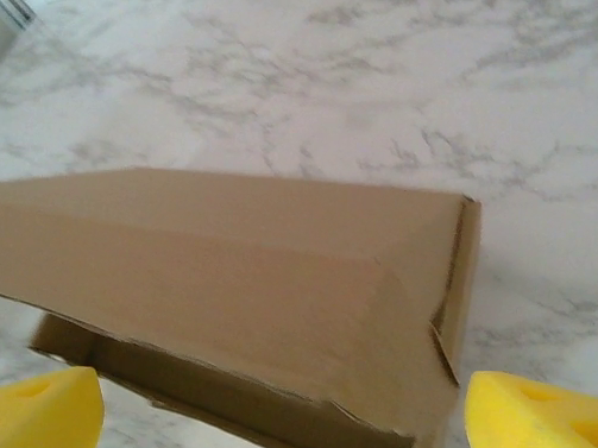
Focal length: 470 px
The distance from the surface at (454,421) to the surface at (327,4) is 423 millimeters.
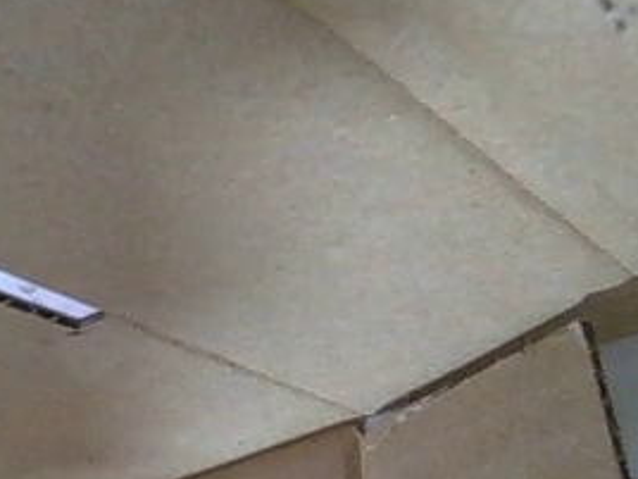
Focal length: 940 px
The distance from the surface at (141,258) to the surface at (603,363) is 62 millimeters.
